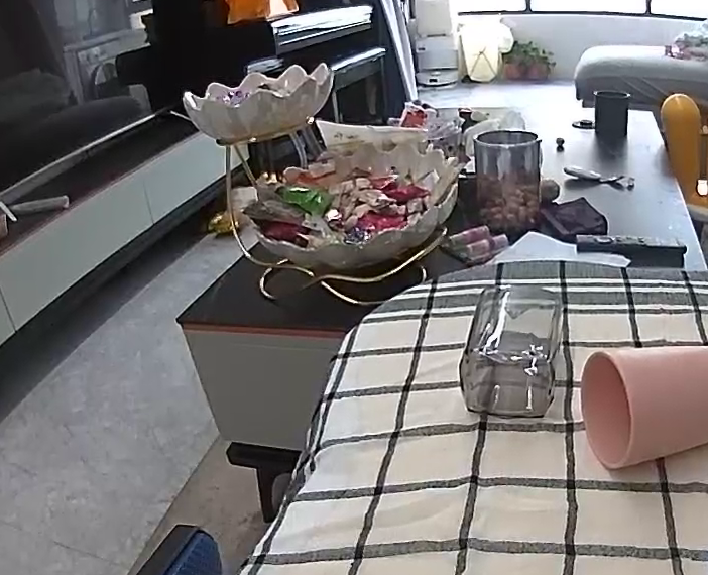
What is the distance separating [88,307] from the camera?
1.916 metres

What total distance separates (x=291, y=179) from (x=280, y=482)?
1.622ft

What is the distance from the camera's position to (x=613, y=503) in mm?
330

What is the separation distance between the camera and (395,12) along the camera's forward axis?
11.035ft

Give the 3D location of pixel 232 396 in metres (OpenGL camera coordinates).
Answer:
(-0.175, -0.151, -0.860)

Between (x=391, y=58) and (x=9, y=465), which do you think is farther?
(x=391, y=58)

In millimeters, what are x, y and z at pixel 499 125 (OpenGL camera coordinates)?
(266, 311, -1125)

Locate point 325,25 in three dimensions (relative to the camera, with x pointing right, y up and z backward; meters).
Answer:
(-0.176, 1.247, -2.780)

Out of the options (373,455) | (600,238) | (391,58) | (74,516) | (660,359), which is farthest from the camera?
(391,58)

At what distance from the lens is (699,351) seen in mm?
346

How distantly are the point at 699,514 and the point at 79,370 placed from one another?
5.264 ft

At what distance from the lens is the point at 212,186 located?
7.640 ft

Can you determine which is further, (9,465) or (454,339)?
(9,465)

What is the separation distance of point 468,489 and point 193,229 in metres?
2.152

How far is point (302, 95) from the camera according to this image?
2.348 feet

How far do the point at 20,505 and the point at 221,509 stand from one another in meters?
0.504

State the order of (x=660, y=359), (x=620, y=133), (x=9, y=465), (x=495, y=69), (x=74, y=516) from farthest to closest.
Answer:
(x=495, y=69), (x=620, y=133), (x=9, y=465), (x=74, y=516), (x=660, y=359)

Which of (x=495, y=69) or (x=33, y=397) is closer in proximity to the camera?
(x=33, y=397)

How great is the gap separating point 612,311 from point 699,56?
2500 millimetres

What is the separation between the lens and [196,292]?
1899mm

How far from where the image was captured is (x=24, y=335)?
148.8 centimetres

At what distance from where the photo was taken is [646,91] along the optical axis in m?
2.239

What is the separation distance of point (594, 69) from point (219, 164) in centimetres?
158.5
